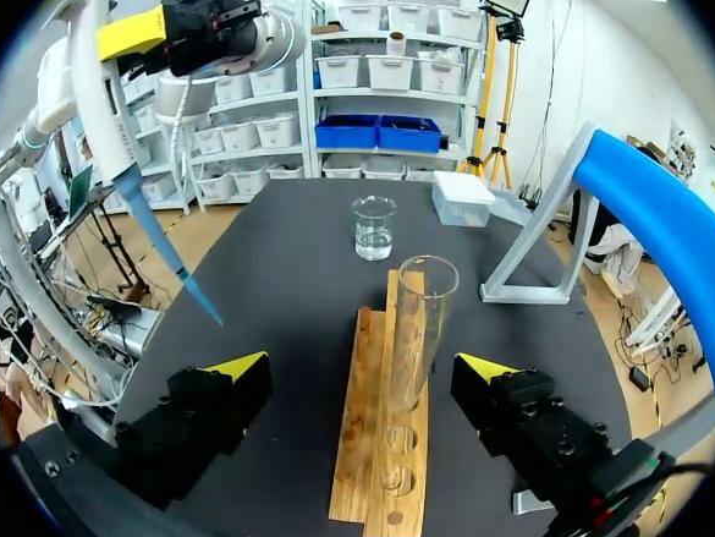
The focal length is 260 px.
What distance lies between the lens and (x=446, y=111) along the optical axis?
181.8 centimetres

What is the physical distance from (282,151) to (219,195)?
76.3 centimetres

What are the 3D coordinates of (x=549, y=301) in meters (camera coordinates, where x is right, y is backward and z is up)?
(0.297, -0.317, -0.052)

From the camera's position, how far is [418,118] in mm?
1894

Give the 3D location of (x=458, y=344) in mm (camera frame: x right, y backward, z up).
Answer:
(123, -287, -92)

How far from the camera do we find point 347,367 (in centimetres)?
27.3

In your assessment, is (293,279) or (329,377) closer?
(329,377)

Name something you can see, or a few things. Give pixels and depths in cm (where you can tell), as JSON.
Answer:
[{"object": "rack", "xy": [377, 459], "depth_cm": 13.3}, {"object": "clear test tube", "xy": [413, 328]}]

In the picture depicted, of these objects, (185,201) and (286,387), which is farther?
(185,201)

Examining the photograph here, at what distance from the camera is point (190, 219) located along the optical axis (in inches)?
81.74

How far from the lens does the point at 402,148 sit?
61.89 inches

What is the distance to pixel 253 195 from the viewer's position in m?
2.037

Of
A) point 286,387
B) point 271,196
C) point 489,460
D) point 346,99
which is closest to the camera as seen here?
point 489,460

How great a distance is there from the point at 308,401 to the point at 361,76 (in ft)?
6.216

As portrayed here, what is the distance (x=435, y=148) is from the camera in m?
1.537

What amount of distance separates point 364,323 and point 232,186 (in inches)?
87.02

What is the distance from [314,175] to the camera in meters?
1.846

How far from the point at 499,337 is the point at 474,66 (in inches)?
81.20
